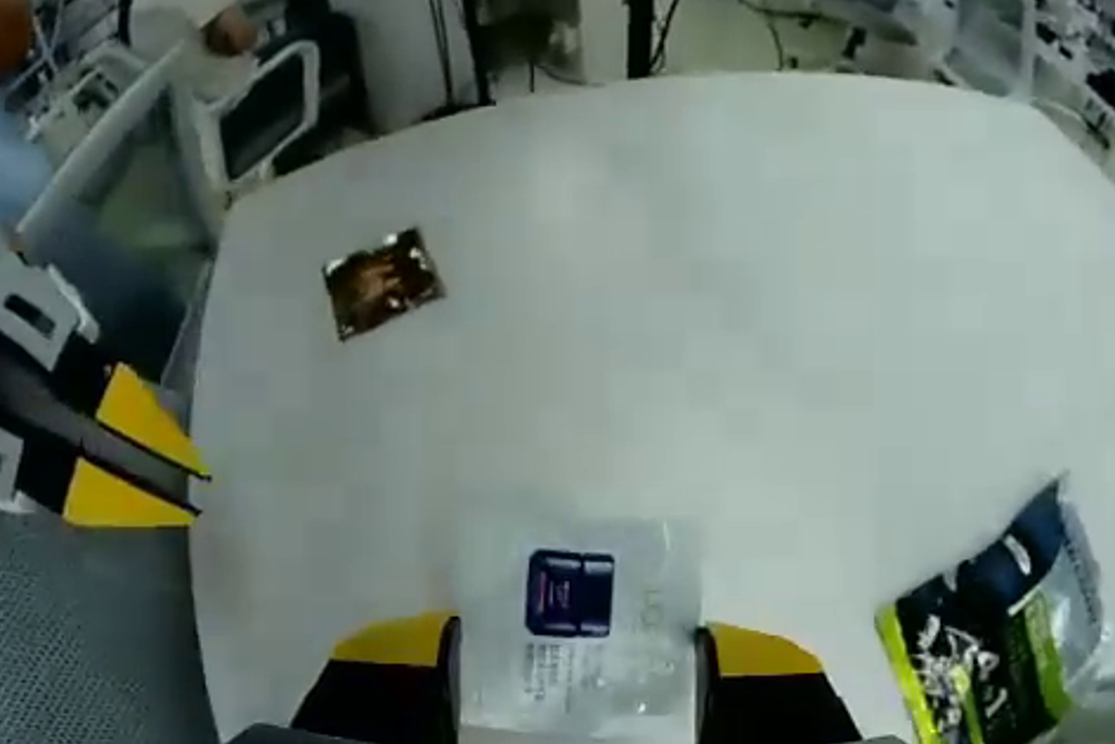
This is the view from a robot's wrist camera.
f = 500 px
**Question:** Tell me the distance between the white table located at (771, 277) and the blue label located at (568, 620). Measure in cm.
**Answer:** 21.0

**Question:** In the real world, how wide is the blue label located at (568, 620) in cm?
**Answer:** 2.1

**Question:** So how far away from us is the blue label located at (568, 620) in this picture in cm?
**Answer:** 11.3

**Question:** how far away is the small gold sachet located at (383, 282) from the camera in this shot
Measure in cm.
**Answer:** 25.9

